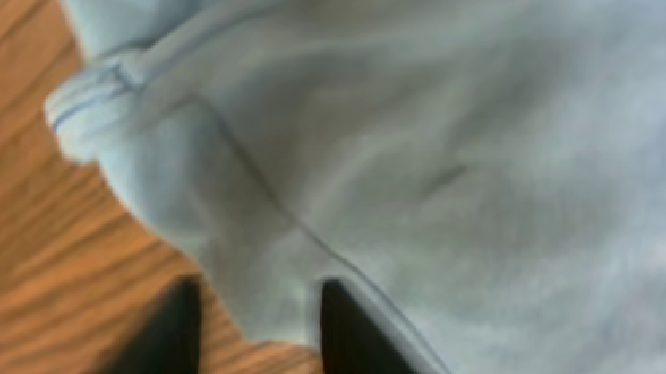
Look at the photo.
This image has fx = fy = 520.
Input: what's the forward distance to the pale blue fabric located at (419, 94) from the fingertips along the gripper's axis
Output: approx. 22 millimetres
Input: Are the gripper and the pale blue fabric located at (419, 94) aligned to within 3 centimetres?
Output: nope
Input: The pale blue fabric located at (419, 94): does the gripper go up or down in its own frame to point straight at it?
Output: up
